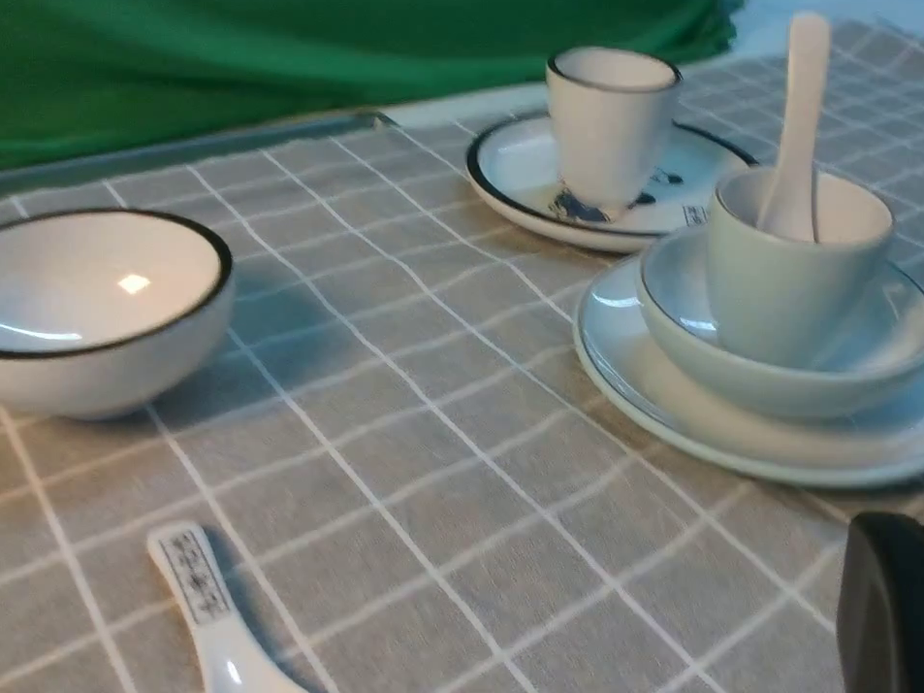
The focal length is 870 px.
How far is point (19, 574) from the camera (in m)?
0.289
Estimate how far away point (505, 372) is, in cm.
39.8
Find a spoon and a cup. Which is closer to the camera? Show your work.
Spoon: at (207, 618), depth ≈ 27.2 cm
Cup: at (613, 87), depth ≈ 47.6 cm
Depths: 27.2 < 47.6
Closer: spoon
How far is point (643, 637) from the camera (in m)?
0.289
